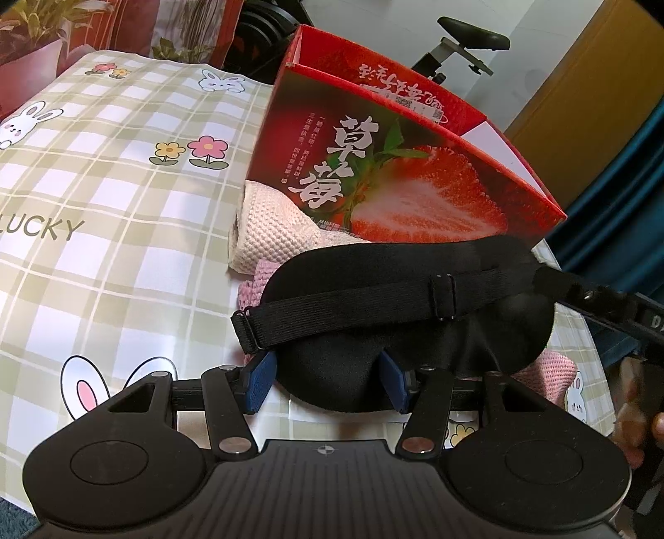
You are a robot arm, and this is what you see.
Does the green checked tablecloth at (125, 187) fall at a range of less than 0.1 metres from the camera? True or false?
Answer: False.
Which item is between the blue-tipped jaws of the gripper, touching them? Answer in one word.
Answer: Mask
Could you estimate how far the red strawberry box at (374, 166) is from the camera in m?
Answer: Roughly 0.216 metres.
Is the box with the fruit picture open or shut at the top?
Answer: Open at the top
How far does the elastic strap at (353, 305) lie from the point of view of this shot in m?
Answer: I'd say 0.139 metres.
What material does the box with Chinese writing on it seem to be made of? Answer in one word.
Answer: Cardboard
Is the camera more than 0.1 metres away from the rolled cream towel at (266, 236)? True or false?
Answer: True.
